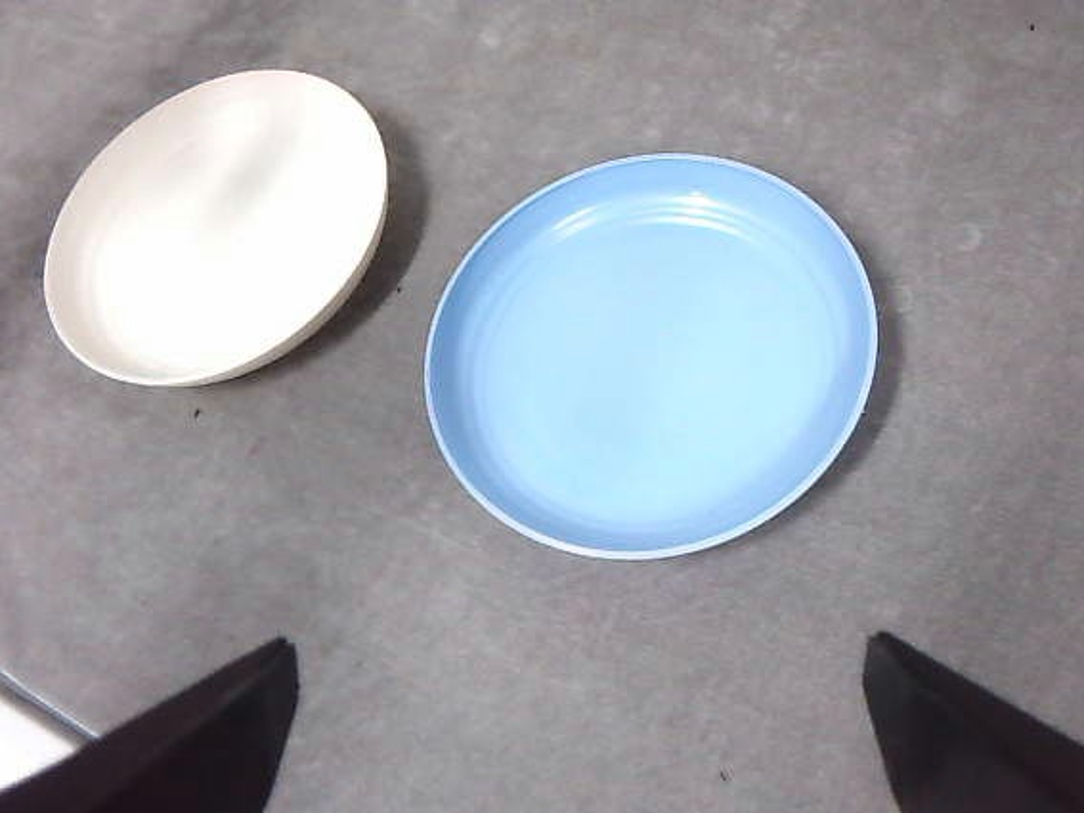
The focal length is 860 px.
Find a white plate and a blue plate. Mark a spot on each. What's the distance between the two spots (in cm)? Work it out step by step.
White plate: at (213, 219), depth ≈ 49.7 cm
Blue plate: at (652, 352), depth ≈ 40.0 cm
Gap across the image ≈ 26.0 cm
Depth gap = 49.7 − 40.0 = 9.7 cm
Distance = √(gap across the image² + depth gap²) = √(26.0² + 9.7²) = 27.8 cm
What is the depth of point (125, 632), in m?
0.409
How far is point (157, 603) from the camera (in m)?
0.411
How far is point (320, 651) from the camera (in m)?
0.385
